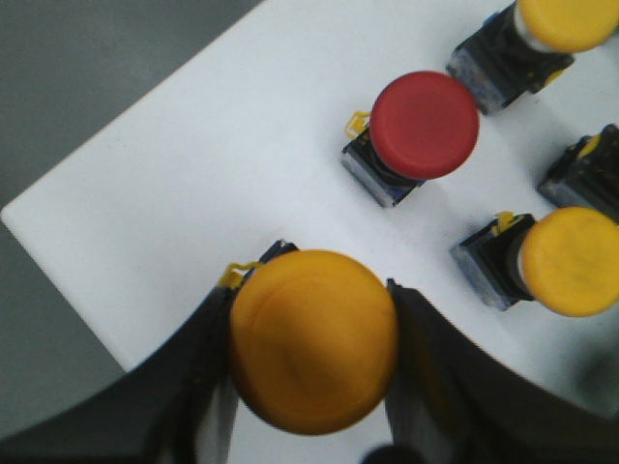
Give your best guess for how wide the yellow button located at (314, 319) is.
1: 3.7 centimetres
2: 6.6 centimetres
1
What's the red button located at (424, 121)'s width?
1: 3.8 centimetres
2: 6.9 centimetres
1
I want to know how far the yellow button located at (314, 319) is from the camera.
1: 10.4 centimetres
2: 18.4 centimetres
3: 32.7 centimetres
1
